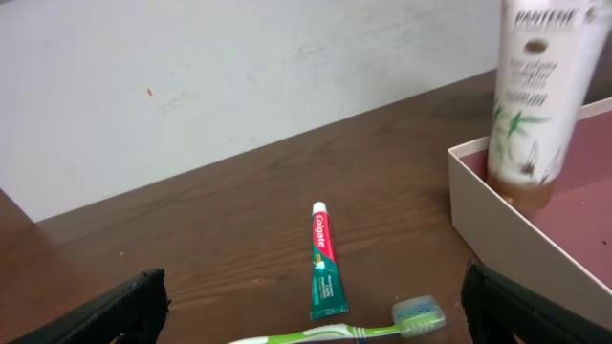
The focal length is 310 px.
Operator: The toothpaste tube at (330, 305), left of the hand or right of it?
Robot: Pretty sure it's right.
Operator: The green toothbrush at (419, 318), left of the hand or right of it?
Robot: Pretty sure it's right.
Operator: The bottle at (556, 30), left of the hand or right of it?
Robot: Pretty sure it's right.
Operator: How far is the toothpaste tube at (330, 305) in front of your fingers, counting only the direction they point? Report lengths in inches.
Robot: Roughly 4.9 inches ahead of the tips.
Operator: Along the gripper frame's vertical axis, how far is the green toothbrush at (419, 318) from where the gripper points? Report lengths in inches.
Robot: Move 5.1 inches down.
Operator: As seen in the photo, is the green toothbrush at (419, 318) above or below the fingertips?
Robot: The green toothbrush at (419, 318) appears below the fingertips in the photo.
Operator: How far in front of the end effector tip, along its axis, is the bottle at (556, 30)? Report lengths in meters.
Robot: Estimated 0.125 meters.
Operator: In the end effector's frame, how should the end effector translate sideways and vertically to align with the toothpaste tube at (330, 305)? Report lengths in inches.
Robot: Go 0.8 inches right and 6.0 inches down.
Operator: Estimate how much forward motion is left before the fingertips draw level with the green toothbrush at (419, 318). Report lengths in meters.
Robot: About 0.091 meters.
